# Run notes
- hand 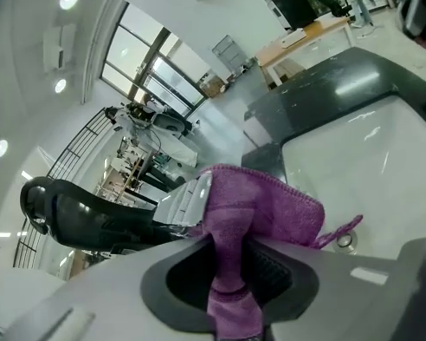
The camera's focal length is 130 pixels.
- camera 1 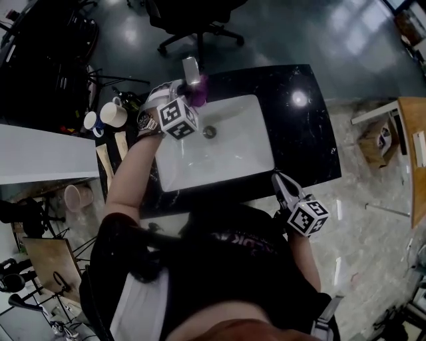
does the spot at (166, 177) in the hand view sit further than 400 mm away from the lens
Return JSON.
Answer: {"answer": true}
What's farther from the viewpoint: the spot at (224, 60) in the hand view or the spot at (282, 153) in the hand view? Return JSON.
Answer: {"answer": "spot at (224, 60) in the hand view"}
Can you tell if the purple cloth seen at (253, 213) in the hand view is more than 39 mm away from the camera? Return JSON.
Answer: {"answer": true}
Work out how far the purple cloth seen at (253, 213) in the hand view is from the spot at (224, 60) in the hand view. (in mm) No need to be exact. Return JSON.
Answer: {"answer_mm": 4333}
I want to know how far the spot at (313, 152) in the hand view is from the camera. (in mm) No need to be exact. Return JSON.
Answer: {"answer_mm": 220}
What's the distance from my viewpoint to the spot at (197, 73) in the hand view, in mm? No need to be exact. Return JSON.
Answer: {"answer_mm": 3785}
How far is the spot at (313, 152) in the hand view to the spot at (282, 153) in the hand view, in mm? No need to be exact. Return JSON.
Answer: {"answer_mm": 72}
